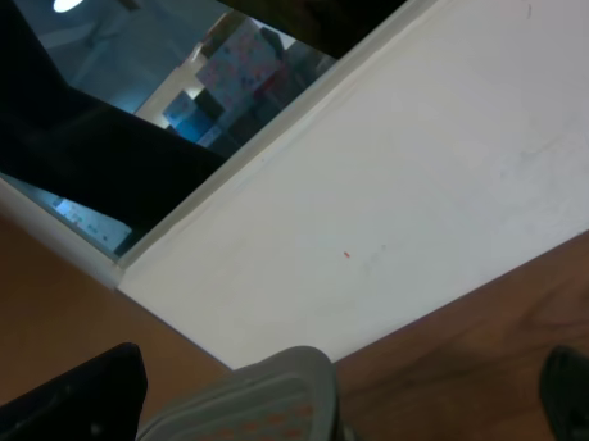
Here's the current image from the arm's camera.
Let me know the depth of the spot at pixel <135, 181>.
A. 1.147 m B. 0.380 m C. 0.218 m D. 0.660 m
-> D. 0.660 m
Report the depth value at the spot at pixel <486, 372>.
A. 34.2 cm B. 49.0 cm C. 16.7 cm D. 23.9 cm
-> B. 49.0 cm
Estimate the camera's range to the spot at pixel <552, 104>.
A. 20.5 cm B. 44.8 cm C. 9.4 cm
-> B. 44.8 cm
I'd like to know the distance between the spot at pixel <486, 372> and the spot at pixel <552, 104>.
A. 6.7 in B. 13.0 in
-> B. 13.0 in
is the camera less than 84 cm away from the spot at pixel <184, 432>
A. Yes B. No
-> A. Yes
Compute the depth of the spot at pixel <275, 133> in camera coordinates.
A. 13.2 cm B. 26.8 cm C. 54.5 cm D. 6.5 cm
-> C. 54.5 cm
